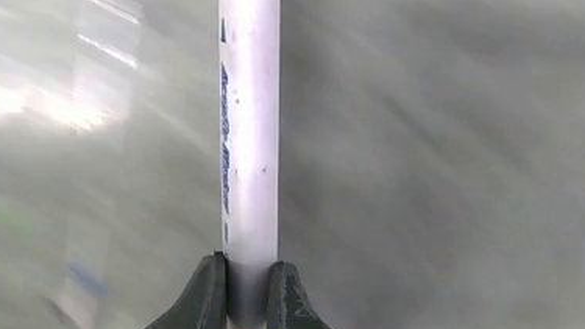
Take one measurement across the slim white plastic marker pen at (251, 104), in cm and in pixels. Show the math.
Physical size ≈ 1.2 cm
Edge pixels: (220, 104), (278, 104)
Apparent size = 278 - 220 = 58 px
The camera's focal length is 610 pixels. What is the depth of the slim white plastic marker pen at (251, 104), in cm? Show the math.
Depth = focal length * physical size / apparent size = 610 * 1.2 / 58 = 12.6 cm
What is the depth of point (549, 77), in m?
0.163
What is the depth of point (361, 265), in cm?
17.9
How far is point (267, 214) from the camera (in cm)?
13.4
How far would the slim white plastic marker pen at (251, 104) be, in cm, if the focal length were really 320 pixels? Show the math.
Depth = focal length * physical size / apparent size = 320 * 1.2 / 58 = 6.6 cm
